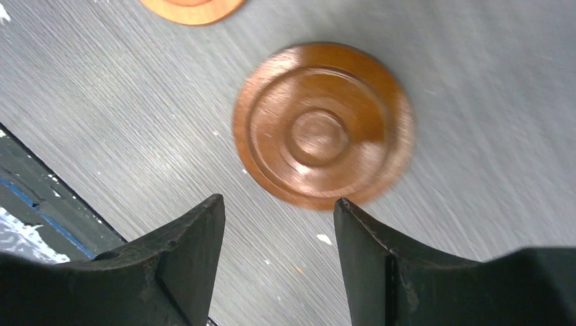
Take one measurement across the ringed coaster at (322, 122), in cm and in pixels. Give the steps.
Real span ≈ 10.8 cm
Edge pixels: (235, 144), (409, 106)
Span in the image = √((409 − 235)² + (144 − 106)²) = 178 px
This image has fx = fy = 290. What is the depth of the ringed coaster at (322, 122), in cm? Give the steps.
Depth = focal length × real span / span in the image = 290 × 10.8 / 178 = 17.6 cm
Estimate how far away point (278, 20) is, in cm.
16.1
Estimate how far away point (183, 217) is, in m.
0.11
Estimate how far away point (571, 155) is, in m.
0.16
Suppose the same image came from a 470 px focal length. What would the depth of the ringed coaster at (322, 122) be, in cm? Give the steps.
Depth = focal length × real span / span in the image = 470 × 10.8 / 178 = 28.5 cm
